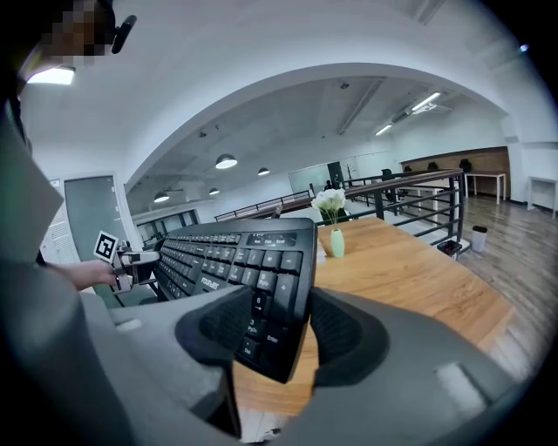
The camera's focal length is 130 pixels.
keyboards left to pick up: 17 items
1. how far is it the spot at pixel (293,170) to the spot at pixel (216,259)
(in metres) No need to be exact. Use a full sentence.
The spot at pixel (293,170) and the spot at pixel (216,259) sit about 6.4 meters from each other.
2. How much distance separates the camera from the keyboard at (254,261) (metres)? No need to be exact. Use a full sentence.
Relative to the camera, the keyboard at (254,261) sits at a depth of 0.1 meters.
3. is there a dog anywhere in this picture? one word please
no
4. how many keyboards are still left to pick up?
there are 17 keyboards left to pick up.
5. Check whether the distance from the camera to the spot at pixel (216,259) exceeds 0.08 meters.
Yes
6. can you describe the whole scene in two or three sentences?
it's a wide fisheye view of a large white room with hanging lamps, dark railings and a wood-look floor. a black keyboard is held up in the gripper's jaws above a wooden table that has a pale green vase of white flowers on it. on the left, part of a person is visible along with a black and white square marker.
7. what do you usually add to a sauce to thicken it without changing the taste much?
a cornstarch slurry
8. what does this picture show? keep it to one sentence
a gripper is holding a black keyboard over a wooden table in a bright indoor space, with a vase of white flowers behind it.
